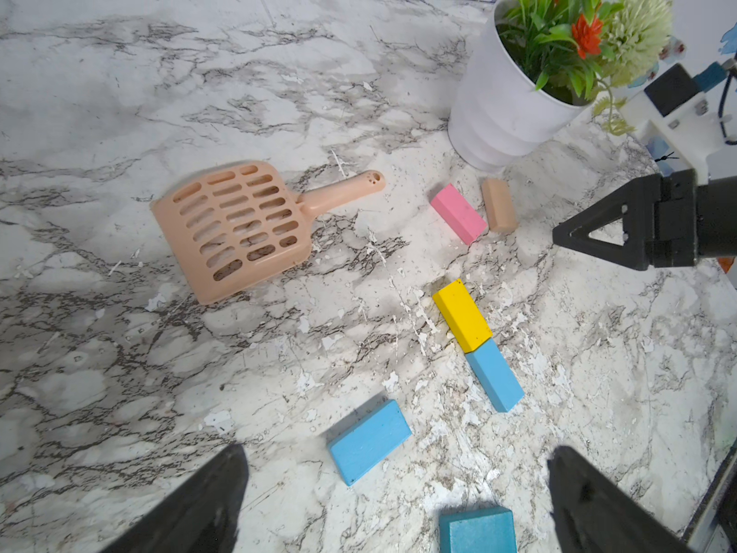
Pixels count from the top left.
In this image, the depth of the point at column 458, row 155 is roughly 14.7 in.
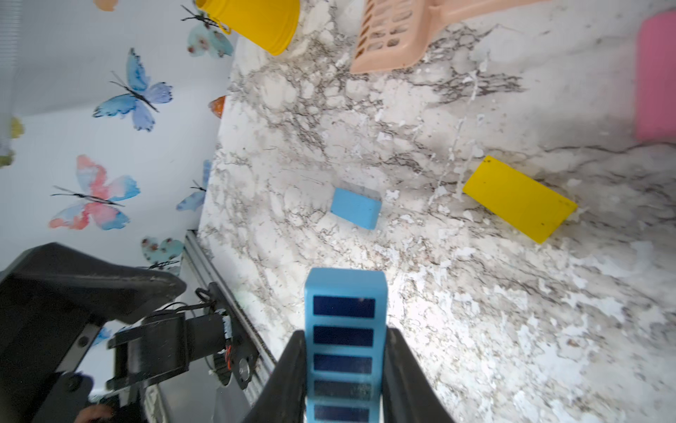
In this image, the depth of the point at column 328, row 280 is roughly 3.2 in.
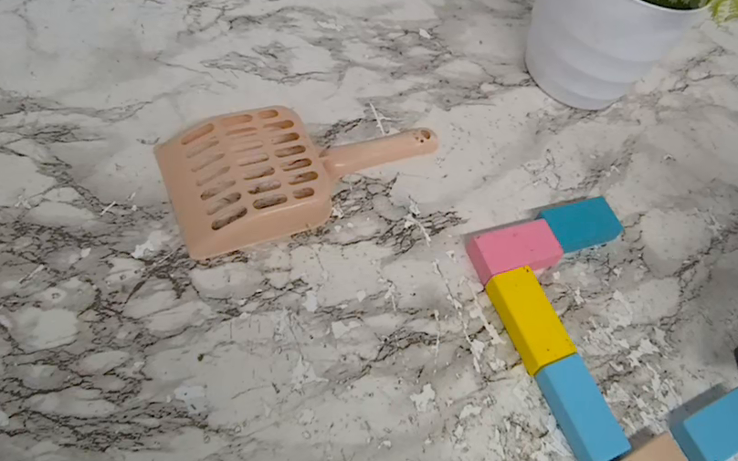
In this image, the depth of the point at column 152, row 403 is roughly 12.7 in.
